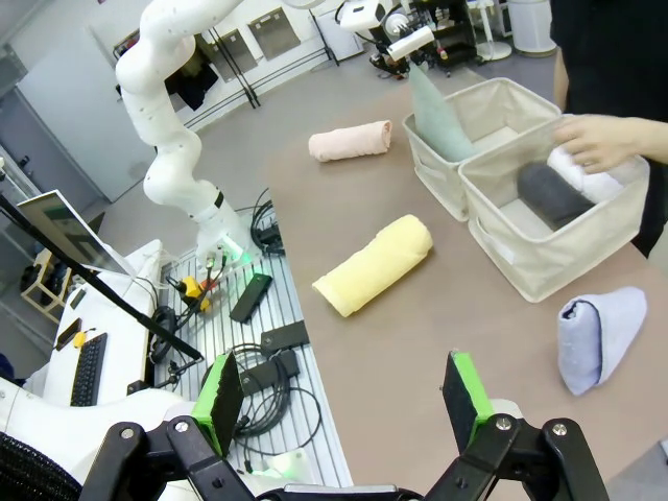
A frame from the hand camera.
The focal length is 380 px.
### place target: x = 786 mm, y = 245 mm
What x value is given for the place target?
The x value given for the place target is 786 mm.

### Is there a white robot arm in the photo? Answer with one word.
Yes

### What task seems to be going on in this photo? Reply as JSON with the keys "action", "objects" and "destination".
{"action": "sorting", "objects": "rolled towels", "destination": "fabric bins"}

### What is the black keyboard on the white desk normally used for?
Typing on a computer

### Quick check: how far is the monitor @ (62, 223) from the keyboard @ (89, 367)?
0.445 metres.

